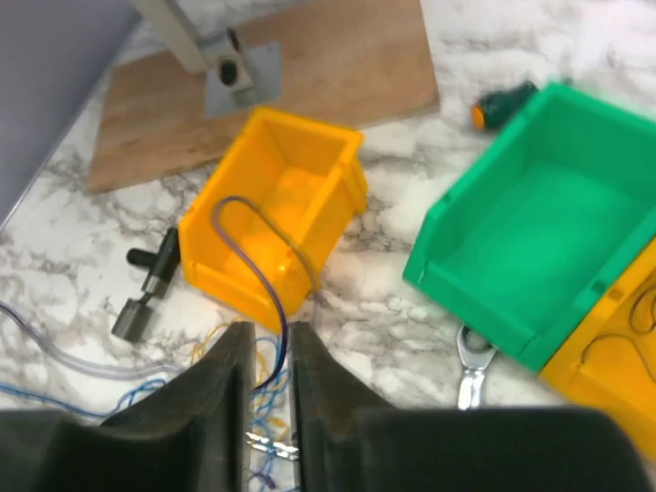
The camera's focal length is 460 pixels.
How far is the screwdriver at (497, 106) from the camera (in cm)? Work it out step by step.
True span ≈ 5.7 cm
Opposite edges: (475, 127), (524, 81)
Span in the image = √((524 - 475)² + (127 - 81)²) = 67 px
Depth = focal length · true span / span in the image = 460 · 5.7 / 67 = 39.1 cm
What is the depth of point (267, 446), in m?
0.38
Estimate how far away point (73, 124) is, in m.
0.67
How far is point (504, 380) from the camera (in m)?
0.34
